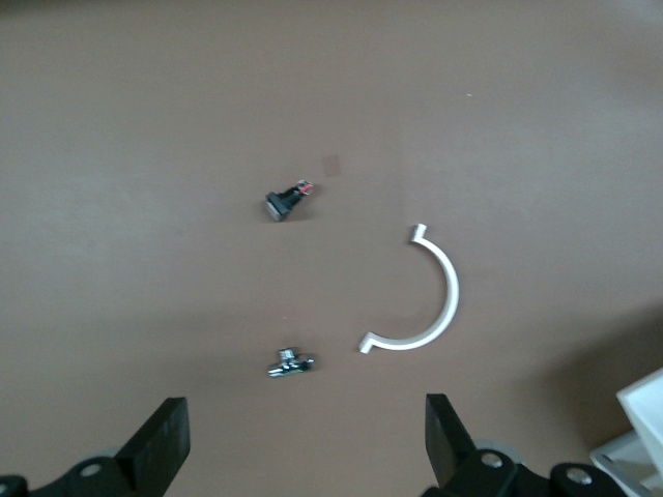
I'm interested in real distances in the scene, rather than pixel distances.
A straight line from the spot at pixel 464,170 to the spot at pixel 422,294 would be 186 millimetres long.
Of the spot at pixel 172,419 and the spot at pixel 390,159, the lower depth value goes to the spot at pixel 172,419.
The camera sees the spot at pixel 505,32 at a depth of 559 millimetres.
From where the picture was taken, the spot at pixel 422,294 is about 571 millimetres away.
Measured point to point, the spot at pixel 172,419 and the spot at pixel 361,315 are 450 millimetres apart.
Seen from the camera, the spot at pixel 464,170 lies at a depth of 566 millimetres.
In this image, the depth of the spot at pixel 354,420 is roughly 579 millimetres.
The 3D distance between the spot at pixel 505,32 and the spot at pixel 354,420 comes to 592 millimetres.
